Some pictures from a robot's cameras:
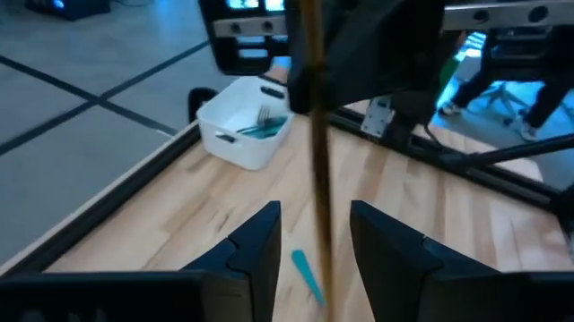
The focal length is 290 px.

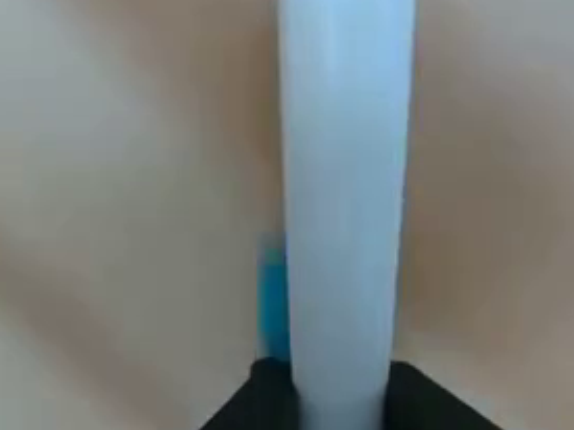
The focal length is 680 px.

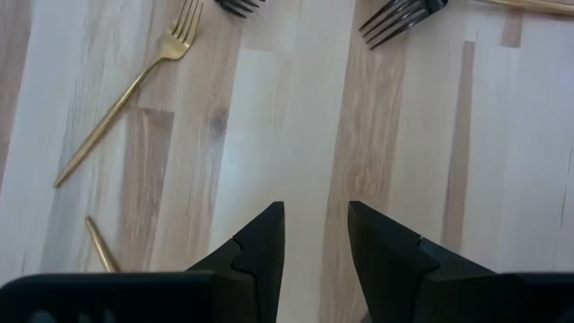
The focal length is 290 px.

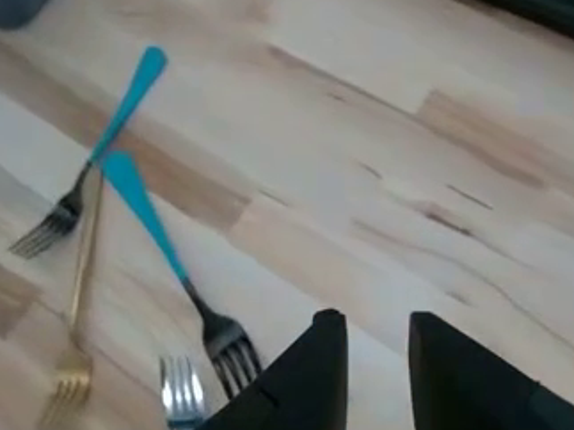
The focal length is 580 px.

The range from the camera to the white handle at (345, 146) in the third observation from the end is 3.3 inches.
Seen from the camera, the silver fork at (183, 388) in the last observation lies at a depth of 13.3 inches.
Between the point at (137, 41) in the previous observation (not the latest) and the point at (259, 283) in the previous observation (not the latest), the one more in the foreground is the point at (259, 283) in the previous observation (not the latest).
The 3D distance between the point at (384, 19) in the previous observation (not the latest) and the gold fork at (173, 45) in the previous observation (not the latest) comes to 6.7 inches.
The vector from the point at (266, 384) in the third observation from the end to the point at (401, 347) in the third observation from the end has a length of 1.3 inches.
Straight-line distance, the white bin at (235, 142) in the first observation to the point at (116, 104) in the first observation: 71.0 inches.
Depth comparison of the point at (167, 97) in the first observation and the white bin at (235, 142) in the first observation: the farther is the point at (167, 97) in the first observation.
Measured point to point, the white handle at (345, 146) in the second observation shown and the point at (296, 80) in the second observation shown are 0.4 inches apart.
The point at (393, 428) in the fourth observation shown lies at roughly 11.9 inches from the camera.
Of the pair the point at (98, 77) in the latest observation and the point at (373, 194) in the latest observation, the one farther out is the point at (98, 77) in the latest observation.
